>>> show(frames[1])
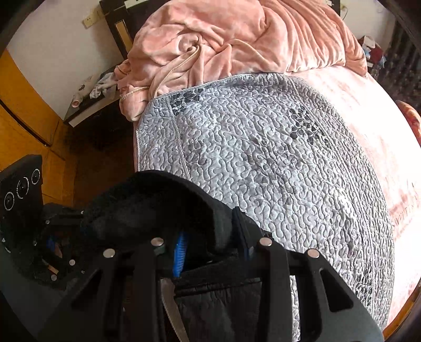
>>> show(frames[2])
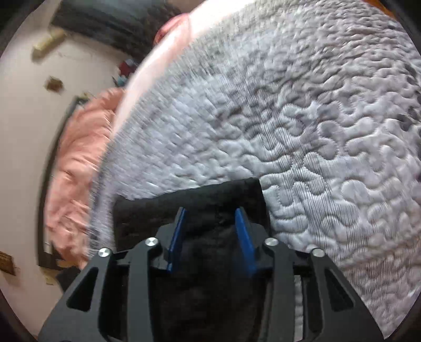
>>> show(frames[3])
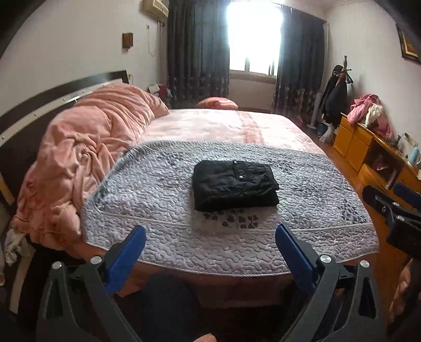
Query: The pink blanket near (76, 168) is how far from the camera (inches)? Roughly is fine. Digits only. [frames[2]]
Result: 29
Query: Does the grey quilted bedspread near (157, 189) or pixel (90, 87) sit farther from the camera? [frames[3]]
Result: pixel (90, 87)
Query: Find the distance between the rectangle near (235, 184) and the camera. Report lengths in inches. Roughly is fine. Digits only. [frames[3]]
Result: 24
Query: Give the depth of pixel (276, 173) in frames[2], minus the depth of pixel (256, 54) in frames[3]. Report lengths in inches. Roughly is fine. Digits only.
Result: -98
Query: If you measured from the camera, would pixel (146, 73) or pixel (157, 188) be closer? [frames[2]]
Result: pixel (157, 188)
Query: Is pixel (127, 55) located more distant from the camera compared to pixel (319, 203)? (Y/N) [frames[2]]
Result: Y
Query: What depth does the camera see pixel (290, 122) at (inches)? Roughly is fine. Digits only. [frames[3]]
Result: 64
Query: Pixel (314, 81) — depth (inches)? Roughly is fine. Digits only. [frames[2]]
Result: 5
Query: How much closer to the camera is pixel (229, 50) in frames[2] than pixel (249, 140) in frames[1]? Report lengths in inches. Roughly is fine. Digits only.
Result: 8
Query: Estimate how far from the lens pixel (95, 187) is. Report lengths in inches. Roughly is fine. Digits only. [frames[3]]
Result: 22
